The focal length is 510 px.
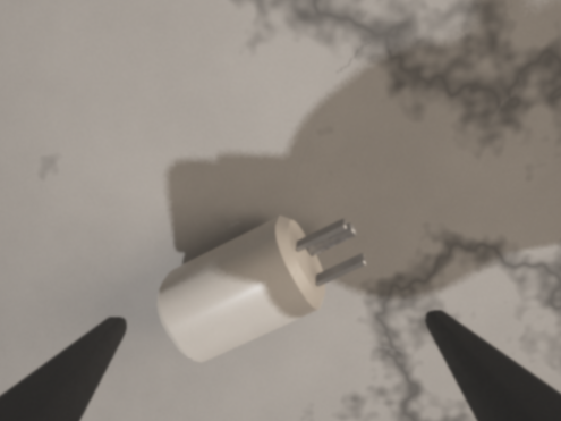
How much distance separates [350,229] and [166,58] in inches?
3.14

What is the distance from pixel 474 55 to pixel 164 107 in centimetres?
9.9

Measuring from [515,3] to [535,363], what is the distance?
0.124 meters

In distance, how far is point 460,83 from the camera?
155 millimetres

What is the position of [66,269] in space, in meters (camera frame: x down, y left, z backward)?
(0.021, 0.078, -0.189)

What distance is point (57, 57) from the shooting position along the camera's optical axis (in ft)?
0.545

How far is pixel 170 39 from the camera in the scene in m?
0.161

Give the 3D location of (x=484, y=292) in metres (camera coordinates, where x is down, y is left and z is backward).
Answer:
(0.028, -0.071, -0.176)

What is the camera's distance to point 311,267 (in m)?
0.160

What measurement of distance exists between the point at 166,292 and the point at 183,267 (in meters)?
0.012

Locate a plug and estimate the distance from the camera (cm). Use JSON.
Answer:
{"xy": [249, 286], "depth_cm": 14.9}

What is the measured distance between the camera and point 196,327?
15.4 centimetres

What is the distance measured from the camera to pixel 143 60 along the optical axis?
164 mm

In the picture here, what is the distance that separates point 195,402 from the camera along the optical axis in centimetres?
20.2

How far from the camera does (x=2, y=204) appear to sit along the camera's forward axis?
0.184 m
